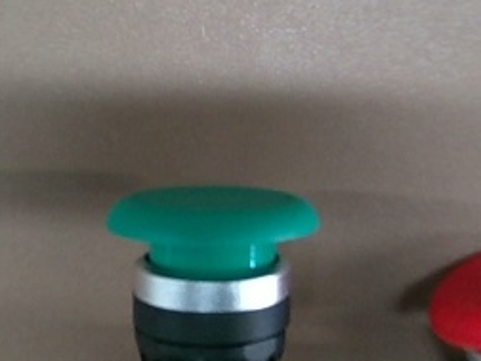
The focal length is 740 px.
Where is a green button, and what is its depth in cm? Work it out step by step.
Pixel: (207, 232)
Edge pixels: (117, 233), (310, 233)
Apparent span = 310 - 117 = 193 px
Real span ~ 3.6 cm
Depth = focal length * real span / apparent span = 740 * 3.6 / 193 = 13.8 cm
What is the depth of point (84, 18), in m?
0.173
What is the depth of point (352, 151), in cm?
17.8
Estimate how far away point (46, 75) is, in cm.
17.5
